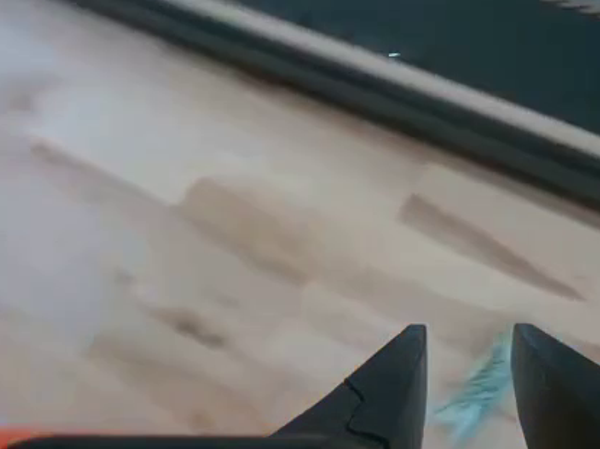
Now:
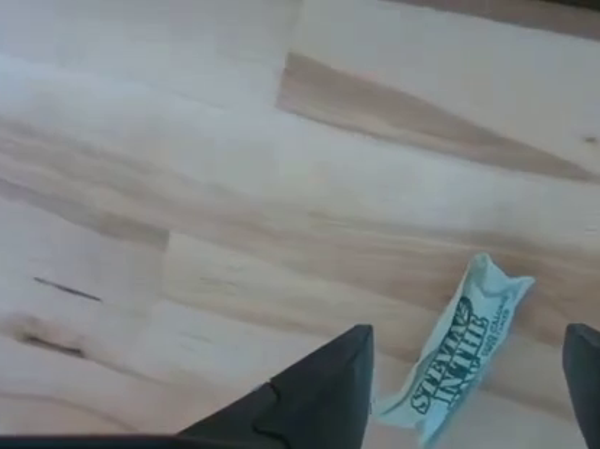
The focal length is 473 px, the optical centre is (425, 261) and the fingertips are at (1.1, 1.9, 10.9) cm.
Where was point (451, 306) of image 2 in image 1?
[486, 353]
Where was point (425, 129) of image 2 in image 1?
[486, 251]
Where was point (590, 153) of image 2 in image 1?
[579, 284]
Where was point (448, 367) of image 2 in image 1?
[479, 387]
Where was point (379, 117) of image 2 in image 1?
[460, 240]
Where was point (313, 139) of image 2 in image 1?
[416, 243]
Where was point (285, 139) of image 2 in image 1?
[398, 239]
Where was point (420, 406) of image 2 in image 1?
[459, 409]
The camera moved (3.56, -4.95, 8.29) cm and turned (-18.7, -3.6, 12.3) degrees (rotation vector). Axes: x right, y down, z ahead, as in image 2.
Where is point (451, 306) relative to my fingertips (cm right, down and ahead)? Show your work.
Same point in image 1: (486, 353)
Lens distortion: small
Corrected for the turn = (486, 353) rotated by (18.7, 3.6, -12.3) degrees = (518, 180)
Parallax in y = 180 - 306 = -126 px
Pixels from centre = 180 - 261 = -81 px
Depth = (focal length × move down - pixels from centre × move ahead) / parallax = (473 × (-4.95) - (-81) × 8.29) / (-126) = (-2341.35 - (-671.49)) / (-126) = -1669.86 / (-126) = 13.3 cm
Right of the camera = (x - centre x) × depth / focal length = (451 - 425) × 13.3 / 473 = 0.7 cm
Down from the camera = (y - centre y) × depth / focal length = (306 - 261) × 13.3 / 473 = 1.3 cm
From the fingertips = (right, down, depth) - fingertips = (0.7, 1.3, 13.3) - (1.1, 1.9, 10.9) = (-0.4, -0.6, 2.4) cm
Between the fingers? no
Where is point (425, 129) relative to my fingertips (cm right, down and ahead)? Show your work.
Same point in image 1: (486, 251)
Lens distortion: small
Corrected for the turn = (486, 251) rotated by (18.7, 3.6, -12.3) degrees = (500, 72)
Parallax in x = 500 - 425 = 75 px
Pixels from centre = 500 - 425 = 75 px
Depth = (focal length × move right - pixels from centre × move ahead) / parallax = (473 × 3.56 - 75 × 8.29) / 75 = (1683.88 - 621.75) / 75 = 1062.13 / 75 = 14.2 cm
Right of the camera = (x - centre x) × depth / focal length = (425 - 425) × 14.2 / 473 = 0.0 cm
Down from the camera = (y - centre y) × depth / focal length = (129 - 261) × 14.2 / 473 = -4.0 cm
From the fingertips = (right, down, depth) - fingertips = (0.0, -4.0, 14.2) - (1.1, 1.9, 10.9) = (-1.1, -5.9, 3.3) cm
Between the fingers? no
